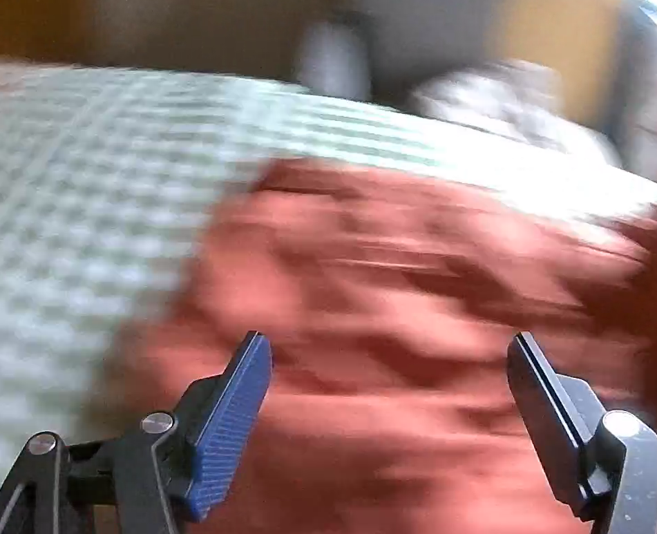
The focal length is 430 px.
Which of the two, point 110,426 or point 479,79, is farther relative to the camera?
point 479,79

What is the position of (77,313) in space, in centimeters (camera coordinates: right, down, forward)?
(-15.1, 3.0, 22.0)

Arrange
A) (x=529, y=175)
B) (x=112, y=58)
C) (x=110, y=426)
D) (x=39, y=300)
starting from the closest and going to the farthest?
1. (x=110, y=426)
2. (x=39, y=300)
3. (x=529, y=175)
4. (x=112, y=58)

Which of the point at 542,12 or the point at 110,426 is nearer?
the point at 110,426

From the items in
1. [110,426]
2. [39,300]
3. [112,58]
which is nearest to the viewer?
[110,426]

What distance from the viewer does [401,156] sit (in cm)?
38.9

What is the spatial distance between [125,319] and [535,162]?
0.446 metres

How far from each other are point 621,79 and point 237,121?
110.0 cm

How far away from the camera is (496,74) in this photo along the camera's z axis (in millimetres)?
833

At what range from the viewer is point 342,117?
0.421 m

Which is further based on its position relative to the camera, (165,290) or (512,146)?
(512,146)

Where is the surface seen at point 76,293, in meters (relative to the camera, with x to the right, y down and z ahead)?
(-0.157, 0.019, 0.229)

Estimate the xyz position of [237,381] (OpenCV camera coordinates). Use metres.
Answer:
(-0.022, 0.027, 0.098)

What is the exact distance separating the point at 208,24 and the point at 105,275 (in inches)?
42.36

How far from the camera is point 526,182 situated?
403 mm

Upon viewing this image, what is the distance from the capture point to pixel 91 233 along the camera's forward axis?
0.863ft

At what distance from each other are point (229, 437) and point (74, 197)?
27.4 centimetres

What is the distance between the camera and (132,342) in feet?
0.709

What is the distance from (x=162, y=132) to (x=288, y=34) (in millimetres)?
877

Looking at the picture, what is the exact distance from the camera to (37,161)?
297mm

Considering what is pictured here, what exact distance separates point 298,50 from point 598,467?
122.0cm

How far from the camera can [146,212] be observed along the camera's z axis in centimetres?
28.5

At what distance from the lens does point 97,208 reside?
27.9cm
